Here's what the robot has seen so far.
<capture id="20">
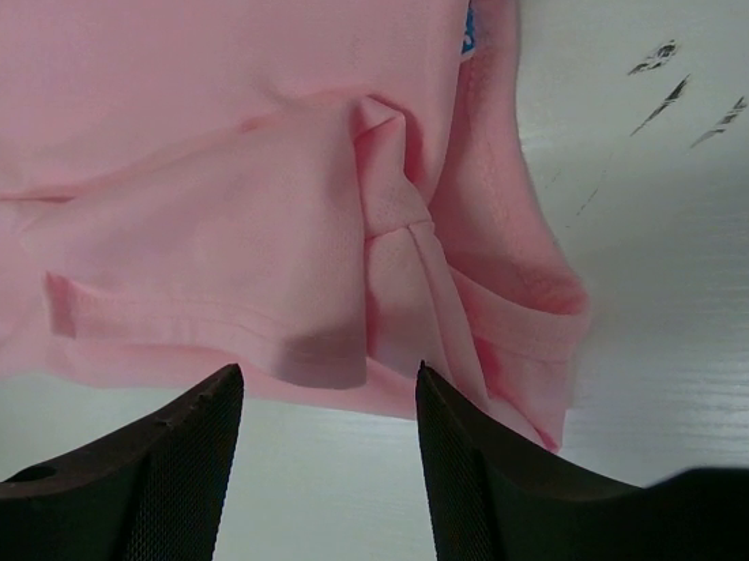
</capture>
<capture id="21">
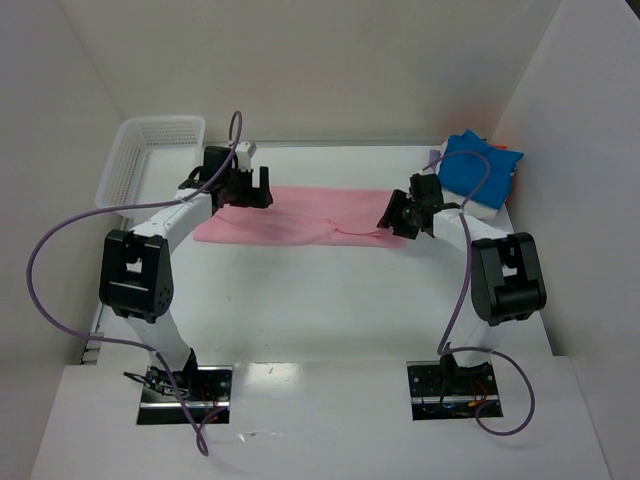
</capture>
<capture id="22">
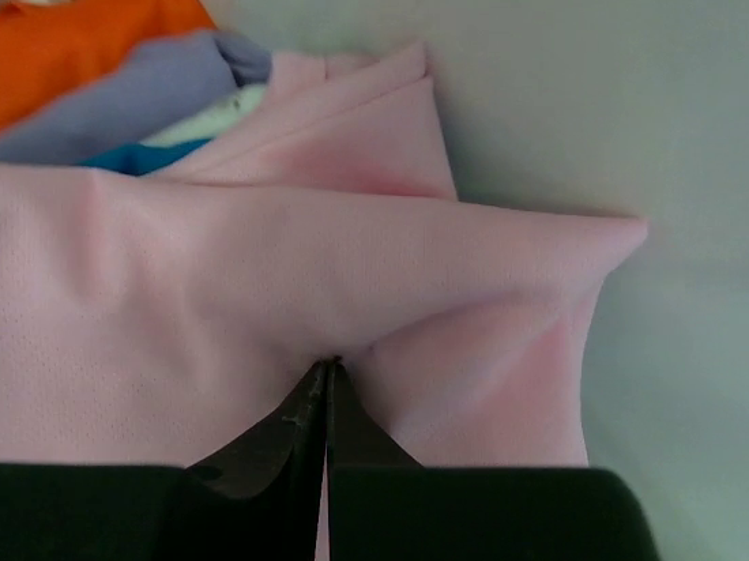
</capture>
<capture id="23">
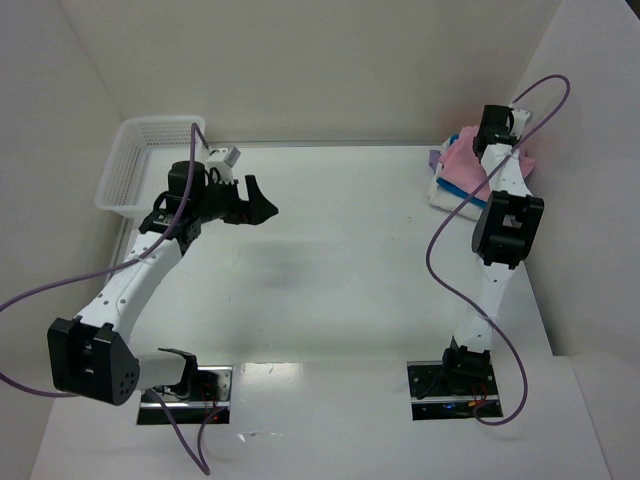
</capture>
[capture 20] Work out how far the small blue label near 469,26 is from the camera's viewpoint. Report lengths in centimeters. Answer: 14.3 cm
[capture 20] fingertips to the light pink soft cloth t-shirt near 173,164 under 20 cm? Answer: yes
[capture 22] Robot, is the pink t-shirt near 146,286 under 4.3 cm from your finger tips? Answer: no
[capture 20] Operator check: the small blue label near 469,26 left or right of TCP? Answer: right
